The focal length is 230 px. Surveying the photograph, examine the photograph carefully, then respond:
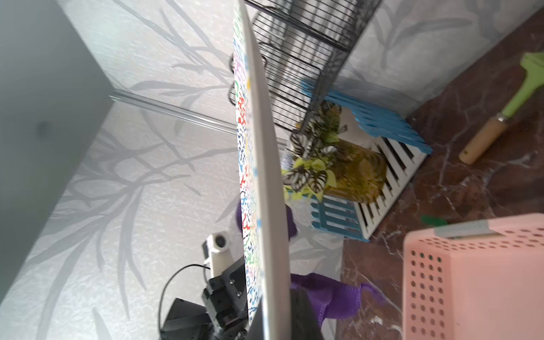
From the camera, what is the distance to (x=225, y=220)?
2.742 feet

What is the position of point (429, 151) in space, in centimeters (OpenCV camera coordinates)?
(33.7, -3.8, 47.9)

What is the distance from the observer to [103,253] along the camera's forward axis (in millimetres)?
752

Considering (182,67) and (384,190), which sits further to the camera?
(182,67)

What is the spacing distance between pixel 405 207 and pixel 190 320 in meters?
0.482

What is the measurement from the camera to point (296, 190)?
50.4 cm

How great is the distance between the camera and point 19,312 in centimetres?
67.6

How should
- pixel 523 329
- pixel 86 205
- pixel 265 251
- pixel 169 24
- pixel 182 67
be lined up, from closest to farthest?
pixel 265 251 → pixel 523 329 → pixel 169 24 → pixel 182 67 → pixel 86 205

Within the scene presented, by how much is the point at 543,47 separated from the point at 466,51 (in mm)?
147

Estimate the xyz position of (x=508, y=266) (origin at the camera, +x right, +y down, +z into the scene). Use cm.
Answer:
(31.4, 11.9, 29.5)

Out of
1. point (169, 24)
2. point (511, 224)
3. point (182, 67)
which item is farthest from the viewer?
point (182, 67)

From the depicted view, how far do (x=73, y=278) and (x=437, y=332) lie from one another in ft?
2.998

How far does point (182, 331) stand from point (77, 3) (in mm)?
731

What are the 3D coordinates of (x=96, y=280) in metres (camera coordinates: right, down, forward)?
(-0.522, 0.307, 0.727)

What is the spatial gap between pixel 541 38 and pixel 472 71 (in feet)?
0.356

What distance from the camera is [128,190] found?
816 millimetres

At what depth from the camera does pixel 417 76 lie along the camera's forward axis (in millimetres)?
528

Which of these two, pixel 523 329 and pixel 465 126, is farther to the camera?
pixel 465 126

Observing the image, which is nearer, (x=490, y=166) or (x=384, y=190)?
(x=490, y=166)

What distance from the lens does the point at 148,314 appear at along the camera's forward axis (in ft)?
2.379

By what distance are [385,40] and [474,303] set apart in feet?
1.527

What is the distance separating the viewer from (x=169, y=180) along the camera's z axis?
84.7cm

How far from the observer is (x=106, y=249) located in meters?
0.755
